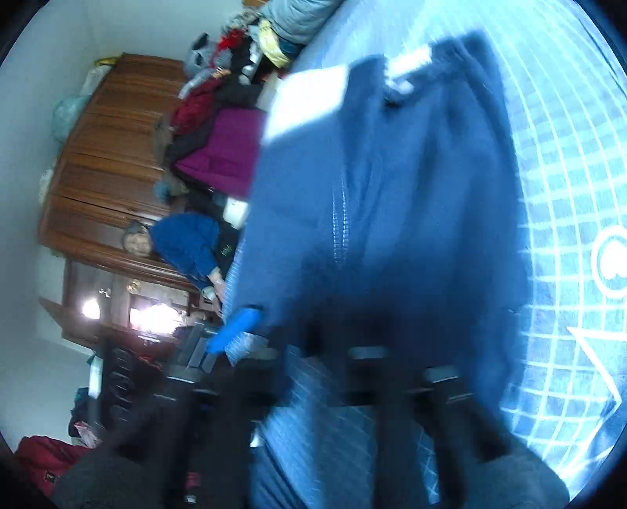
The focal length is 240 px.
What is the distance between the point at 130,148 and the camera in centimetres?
139.0

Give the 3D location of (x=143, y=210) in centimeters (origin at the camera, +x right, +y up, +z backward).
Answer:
(-125.1, 28.0, -146.9)

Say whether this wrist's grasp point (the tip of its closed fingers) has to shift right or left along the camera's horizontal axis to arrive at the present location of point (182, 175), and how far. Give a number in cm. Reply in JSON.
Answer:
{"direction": "left", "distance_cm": 71.4}

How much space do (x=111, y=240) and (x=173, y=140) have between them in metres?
0.930

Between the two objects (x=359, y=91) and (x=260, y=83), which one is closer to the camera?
(x=359, y=91)

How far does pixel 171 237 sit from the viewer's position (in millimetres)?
1152

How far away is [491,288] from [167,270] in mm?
1903

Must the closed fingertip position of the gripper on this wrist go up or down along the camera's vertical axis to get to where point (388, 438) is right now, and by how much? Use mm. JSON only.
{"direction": "down", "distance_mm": 20}

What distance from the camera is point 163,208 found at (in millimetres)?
1536

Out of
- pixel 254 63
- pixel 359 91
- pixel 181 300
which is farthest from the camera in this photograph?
pixel 181 300

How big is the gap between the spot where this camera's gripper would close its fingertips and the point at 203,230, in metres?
1.236

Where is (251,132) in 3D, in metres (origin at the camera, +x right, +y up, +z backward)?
(-0.341, 0.673, -1.257)

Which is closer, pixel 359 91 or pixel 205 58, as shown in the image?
pixel 359 91

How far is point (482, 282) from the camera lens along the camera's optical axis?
0.092m

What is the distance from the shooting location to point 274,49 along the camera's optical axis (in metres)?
1.002

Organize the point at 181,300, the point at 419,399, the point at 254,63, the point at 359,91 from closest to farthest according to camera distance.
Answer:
the point at 419,399 → the point at 359,91 → the point at 254,63 → the point at 181,300

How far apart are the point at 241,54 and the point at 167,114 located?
2.609 feet

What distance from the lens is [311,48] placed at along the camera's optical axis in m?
0.800

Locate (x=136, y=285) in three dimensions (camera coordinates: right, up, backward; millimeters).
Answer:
(-2741, -594, -3037)

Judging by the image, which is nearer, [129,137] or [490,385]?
[490,385]

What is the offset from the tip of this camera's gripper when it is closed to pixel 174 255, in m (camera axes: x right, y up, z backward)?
(-0.741, -0.008, -1.035)

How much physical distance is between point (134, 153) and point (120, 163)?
0.139 m

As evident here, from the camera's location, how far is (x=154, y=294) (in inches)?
124.95

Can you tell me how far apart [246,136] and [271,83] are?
0.388 meters

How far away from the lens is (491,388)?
0.237 feet

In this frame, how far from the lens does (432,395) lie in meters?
0.067

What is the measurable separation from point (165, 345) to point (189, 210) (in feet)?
3.241
